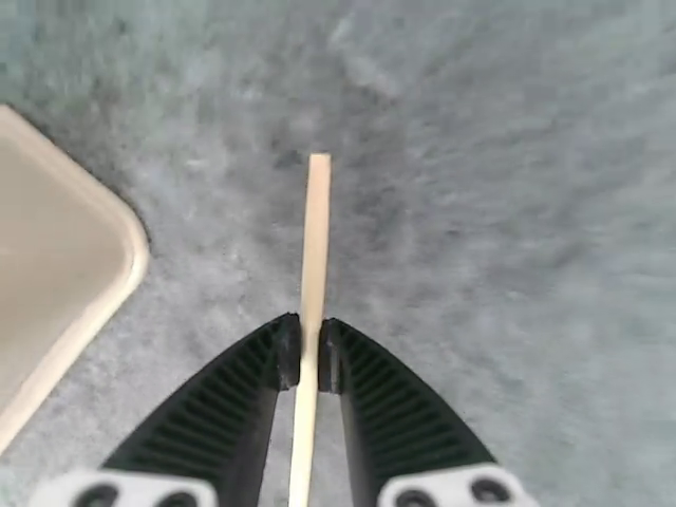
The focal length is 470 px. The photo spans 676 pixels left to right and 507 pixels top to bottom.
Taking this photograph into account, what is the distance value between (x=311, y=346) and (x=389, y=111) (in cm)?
6.6

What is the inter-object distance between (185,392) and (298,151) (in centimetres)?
7.0

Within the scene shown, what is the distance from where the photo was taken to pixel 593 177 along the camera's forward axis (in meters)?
0.13

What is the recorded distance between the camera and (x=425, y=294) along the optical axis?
0.14 metres

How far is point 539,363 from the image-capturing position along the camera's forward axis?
14.5 cm

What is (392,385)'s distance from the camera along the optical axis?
102 millimetres

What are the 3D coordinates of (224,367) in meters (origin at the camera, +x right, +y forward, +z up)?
(-0.028, 0.106, -0.025)

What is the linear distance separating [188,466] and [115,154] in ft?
0.31

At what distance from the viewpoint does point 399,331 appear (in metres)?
0.15

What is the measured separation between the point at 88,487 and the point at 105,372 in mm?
99

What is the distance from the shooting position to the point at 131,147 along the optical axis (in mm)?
137

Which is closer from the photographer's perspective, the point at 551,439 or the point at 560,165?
the point at 560,165

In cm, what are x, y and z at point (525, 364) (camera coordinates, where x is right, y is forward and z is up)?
(5.4, 14.5, -3.4)

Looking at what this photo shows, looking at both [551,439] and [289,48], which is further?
[551,439]

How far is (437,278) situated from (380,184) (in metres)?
0.03

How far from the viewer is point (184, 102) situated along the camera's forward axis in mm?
132

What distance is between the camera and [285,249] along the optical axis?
0.14 m

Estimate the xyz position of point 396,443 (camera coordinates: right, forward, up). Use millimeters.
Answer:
(9, 87, -34)

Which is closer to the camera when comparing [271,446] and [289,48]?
[289,48]

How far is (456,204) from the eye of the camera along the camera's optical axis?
0.13 m
